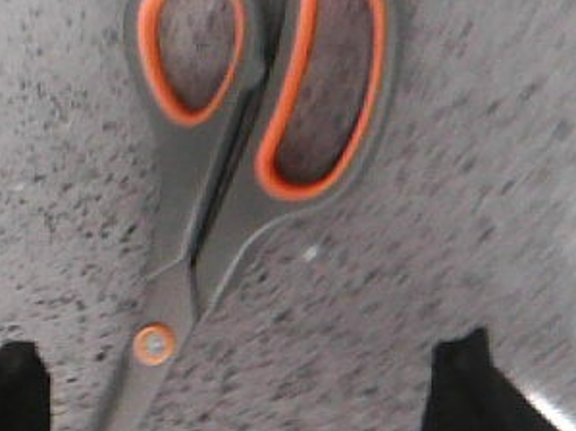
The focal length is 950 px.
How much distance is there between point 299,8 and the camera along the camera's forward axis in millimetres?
248

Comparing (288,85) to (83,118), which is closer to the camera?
(288,85)

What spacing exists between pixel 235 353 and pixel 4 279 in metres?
0.07

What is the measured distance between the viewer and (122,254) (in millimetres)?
272

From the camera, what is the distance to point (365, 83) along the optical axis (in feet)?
0.83

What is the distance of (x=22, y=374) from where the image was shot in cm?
10.4

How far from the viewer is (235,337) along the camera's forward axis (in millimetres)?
267

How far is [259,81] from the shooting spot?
25.2 centimetres

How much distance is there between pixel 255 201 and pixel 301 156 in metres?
0.02

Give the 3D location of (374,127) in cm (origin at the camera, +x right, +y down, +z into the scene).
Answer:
(2.2, -2.3, 24.6)

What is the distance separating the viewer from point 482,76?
0.25 m

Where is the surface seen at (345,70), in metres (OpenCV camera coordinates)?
(0.016, -0.040, 0.257)

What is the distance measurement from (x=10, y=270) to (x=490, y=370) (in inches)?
7.81

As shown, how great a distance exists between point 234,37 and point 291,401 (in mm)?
102

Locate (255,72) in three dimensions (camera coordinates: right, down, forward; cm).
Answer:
(-0.9, -3.8, 25.0)

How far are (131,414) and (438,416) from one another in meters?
0.17

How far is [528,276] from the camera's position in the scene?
0.823ft

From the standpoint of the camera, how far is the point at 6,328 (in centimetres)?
27.9

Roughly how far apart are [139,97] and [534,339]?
0.12 meters

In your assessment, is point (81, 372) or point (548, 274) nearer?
point (548, 274)

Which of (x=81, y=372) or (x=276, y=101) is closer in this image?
(x=276, y=101)
